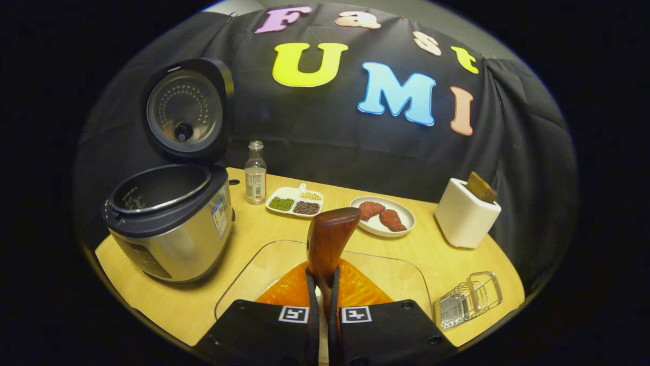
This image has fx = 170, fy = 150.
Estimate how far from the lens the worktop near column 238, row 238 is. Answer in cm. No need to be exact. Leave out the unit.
33

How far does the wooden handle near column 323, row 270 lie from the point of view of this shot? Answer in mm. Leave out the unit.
101

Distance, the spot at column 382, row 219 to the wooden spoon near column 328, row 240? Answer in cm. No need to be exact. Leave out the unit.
42

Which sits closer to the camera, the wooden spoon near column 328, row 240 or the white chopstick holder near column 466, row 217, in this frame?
wooden spoon

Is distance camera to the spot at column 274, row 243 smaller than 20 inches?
Yes

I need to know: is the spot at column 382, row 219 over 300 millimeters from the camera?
Yes

